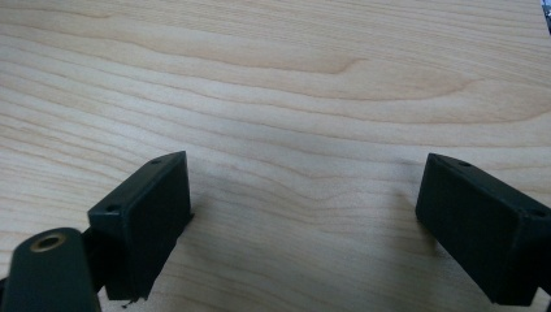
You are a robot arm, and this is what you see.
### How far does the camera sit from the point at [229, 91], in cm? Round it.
13 cm

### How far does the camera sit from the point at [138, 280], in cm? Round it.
6 cm

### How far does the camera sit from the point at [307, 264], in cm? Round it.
9 cm

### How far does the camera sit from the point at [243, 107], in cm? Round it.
12 cm

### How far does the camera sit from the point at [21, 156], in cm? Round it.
11 cm

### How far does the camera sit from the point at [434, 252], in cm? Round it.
9 cm

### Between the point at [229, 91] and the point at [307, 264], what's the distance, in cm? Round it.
8 cm

